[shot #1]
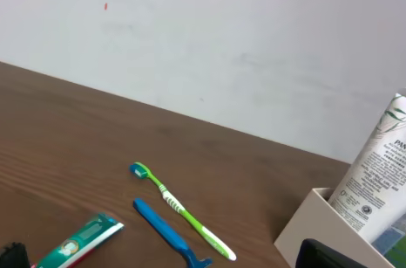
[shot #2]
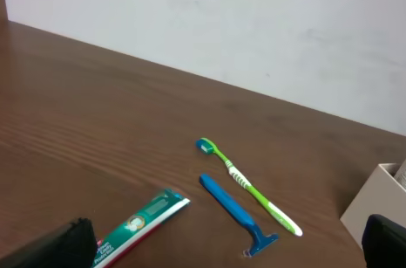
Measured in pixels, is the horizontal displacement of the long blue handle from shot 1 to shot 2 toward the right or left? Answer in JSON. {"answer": "right"}
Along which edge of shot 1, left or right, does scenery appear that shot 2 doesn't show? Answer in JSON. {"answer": "right"}
